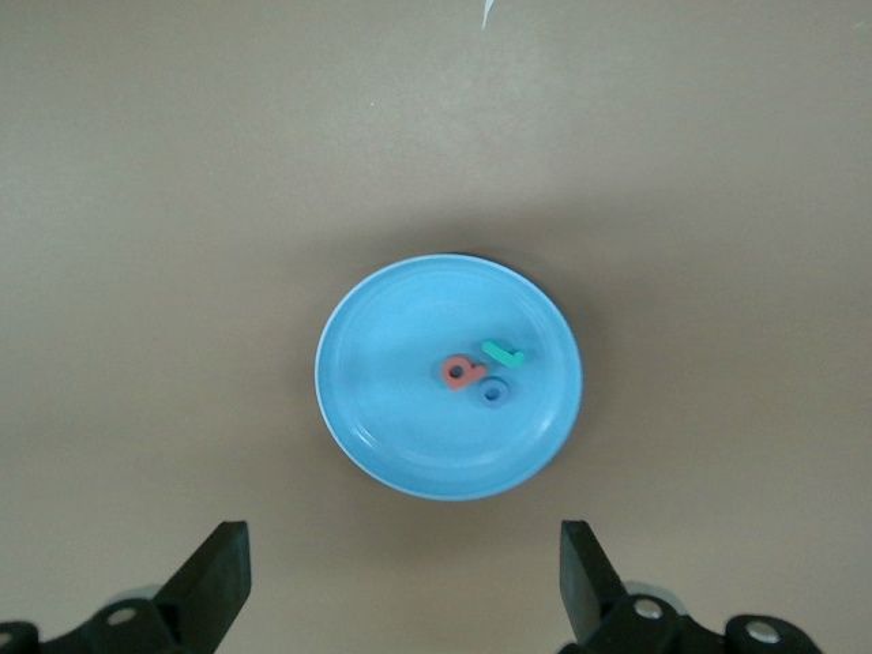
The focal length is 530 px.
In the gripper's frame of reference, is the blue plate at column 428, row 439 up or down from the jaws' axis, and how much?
Down 0.046 metres.
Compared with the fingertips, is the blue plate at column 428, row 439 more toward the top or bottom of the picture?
Top.
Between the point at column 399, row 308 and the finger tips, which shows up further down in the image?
The finger tips.
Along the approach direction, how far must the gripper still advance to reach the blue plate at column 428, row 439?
Approx. 0.257 metres.
